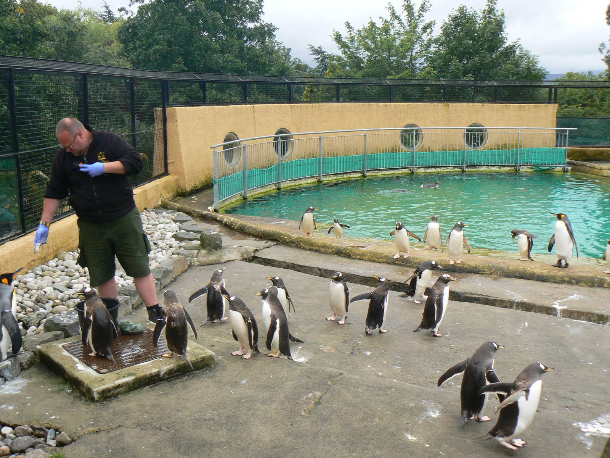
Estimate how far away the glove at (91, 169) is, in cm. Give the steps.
Opposite edges: (79, 170), (104, 168)
Physical size ≈ 19.3 cm
Size in pixels = √((104 − 79)² + (170 − 168)²) = 25 px
Focal length ≈ 630 px
Distance from the camera = focal length × physical size ÷ size in pixels = 630 × 19.3 ÷ 25 = 486.4 cm
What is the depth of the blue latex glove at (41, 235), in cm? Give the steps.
Opposite edges: (40, 224), (35, 246)
Physical size ≈ 17.1 cm
Size in pixels = √((40 − 35)² + (246 − 224)²) = 23 px
Distance from the camera = focal length × physical size ÷ size in pixels = 630 × 17.1 ÷ 23 = 468.4 cm
